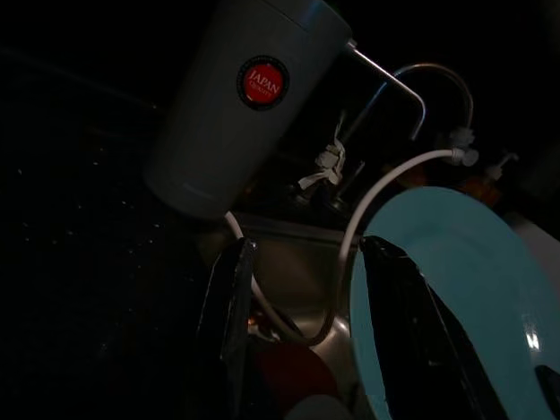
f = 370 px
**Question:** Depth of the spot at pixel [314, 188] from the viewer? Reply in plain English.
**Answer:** Close to 622 mm.

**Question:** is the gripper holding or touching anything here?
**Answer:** the fingers look spread apart with nothing clearly gripped, though the right one overlaps the edge of a blue-green plate and may be touching it.

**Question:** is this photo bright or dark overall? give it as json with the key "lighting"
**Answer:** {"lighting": "dark"}

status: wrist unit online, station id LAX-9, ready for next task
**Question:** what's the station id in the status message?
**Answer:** it's LAX-9

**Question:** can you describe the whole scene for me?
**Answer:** it's a dim view of a sink area, with a grey cylinder that has a round red sticker and a thin metal spout beside it. a pale hose loops down into the metal sink, near a red object. a big blue-green plate fills much of the right side, and two dark gripper fingers reach in from the bottom.

